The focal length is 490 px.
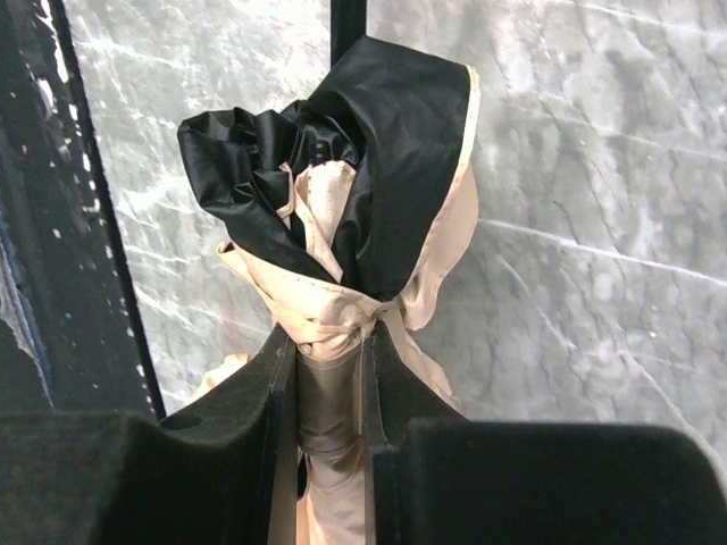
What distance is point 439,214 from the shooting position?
113mm

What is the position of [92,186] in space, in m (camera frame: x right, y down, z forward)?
(-0.126, -0.040, 0.225)

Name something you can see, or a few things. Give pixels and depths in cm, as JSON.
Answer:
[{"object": "gold-beige fabric", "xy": [325, 312], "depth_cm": 11.3}]

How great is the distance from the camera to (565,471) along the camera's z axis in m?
0.032

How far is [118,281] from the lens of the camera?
0.235m

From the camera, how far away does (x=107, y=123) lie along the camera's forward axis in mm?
215

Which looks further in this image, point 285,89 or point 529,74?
point 285,89

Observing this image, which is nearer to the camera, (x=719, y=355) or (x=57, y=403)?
(x=719, y=355)

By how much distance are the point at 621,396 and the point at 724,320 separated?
0.045 metres

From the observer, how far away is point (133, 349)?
0.244 metres

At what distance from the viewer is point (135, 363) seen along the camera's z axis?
0.807ft

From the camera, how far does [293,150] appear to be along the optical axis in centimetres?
11.2

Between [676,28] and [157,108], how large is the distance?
195mm

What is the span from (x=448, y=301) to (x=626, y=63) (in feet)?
0.339

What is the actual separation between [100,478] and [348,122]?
3.62 inches

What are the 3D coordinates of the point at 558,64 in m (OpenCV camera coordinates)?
(0.066, -0.071, 0.167)

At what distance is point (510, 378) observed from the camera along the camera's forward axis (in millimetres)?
201

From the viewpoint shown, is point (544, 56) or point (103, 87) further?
point (103, 87)
